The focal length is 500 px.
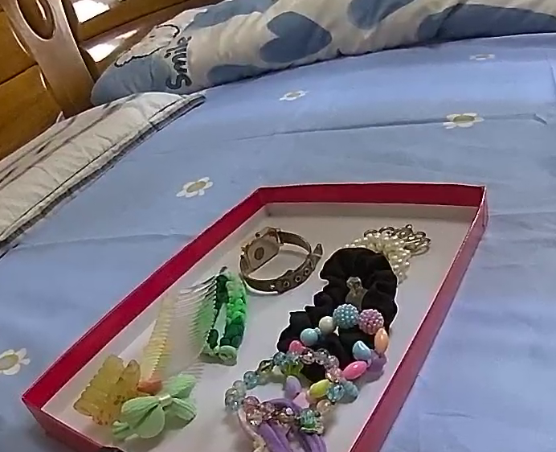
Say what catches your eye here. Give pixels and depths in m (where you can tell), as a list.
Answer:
- purple hair tie [289, 450]
- black scrunchie [357, 287]: 0.304 m
- watch [279, 256]
- red tray [396, 392]: 0.215 m

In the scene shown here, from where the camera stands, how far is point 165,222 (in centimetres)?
52.8

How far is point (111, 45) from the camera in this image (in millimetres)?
1320

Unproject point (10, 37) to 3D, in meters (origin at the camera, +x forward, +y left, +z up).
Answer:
(1.057, 0.675, 0.497)

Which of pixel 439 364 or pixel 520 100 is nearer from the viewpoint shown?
pixel 439 364

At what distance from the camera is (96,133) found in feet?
2.769

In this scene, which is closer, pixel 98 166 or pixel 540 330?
pixel 540 330

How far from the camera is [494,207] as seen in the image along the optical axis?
363 millimetres

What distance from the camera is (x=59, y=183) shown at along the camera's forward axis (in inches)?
29.33

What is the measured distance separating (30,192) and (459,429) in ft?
2.343

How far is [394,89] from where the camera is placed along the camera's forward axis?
706mm

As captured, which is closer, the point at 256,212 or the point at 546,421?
the point at 546,421

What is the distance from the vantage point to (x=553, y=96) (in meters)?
0.538

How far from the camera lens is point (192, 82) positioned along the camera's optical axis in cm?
106.7

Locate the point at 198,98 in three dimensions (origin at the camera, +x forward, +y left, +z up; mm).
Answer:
(992, 165, 265)

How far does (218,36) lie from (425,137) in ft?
2.246

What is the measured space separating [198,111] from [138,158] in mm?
198

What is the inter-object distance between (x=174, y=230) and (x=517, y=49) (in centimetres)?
66.4
